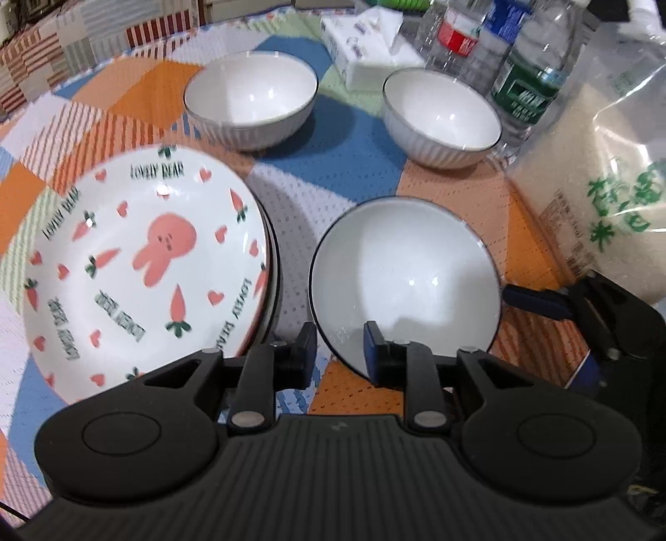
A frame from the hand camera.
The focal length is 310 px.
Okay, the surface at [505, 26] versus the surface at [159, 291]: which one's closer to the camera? The surface at [159, 291] is closer to the camera.
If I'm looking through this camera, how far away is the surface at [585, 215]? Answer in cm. Maybe 19.3 centimeters.
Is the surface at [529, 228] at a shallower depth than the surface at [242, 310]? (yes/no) no
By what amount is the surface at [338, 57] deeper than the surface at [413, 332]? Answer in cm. About 13.5 centimeters further away.
